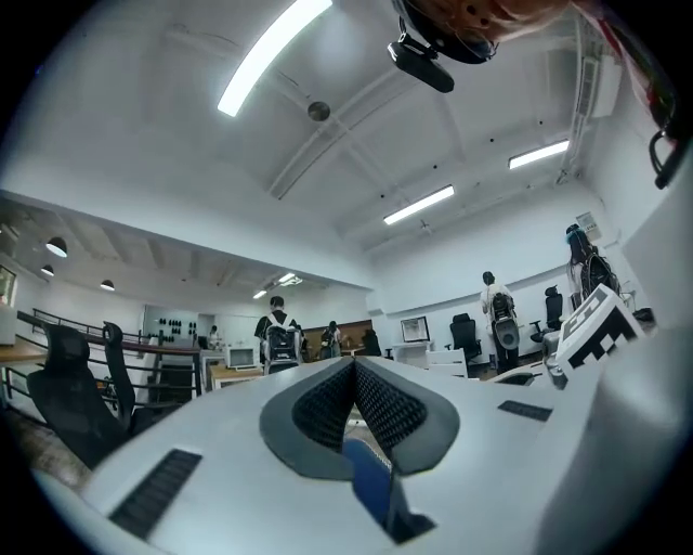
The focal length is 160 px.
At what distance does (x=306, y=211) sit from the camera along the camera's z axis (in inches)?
108.97

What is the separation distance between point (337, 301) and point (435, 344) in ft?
9.366

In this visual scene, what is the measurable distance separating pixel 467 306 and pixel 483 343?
0.756 m

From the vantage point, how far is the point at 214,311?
13.083 ft

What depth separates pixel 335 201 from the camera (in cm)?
272.9

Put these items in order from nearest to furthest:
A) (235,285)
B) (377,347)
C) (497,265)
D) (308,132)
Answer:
(308,132)
(497,265)
(377,347)
(235,285)

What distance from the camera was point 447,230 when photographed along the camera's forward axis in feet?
9.996

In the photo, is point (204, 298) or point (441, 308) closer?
point (441, 308)

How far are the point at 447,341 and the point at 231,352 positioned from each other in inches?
140.09

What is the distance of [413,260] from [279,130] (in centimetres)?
330.7

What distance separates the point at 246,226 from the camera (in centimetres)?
182.0

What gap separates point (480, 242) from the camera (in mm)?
2623

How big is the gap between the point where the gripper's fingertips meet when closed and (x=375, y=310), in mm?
3813

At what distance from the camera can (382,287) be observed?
3.855m

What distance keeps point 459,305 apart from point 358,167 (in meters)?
3.007

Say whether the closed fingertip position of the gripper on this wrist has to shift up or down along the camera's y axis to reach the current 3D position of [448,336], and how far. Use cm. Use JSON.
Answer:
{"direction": "down", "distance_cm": 113.5}

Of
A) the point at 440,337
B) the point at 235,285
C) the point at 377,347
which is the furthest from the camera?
the point at 235,285

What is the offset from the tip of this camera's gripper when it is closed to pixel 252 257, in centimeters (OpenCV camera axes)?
(-118.7, -28.2, 170.1)

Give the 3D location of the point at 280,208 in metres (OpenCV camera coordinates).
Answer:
(-1.066, -1.052, 2.321)

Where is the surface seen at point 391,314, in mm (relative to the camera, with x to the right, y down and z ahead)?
(973, 903, 3665)

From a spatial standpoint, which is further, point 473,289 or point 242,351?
point 473,289

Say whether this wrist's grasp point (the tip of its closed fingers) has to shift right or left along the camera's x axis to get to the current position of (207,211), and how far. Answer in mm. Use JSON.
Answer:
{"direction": "left", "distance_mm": 1631}

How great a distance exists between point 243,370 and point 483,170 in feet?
14.529

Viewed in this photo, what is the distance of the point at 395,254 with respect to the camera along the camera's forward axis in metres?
3.754

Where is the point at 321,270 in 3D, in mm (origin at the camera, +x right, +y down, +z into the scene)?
(-474, -95, 2680)

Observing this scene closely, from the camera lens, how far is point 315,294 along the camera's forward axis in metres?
5.267

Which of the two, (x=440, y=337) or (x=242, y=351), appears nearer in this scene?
(x=242, y=351)
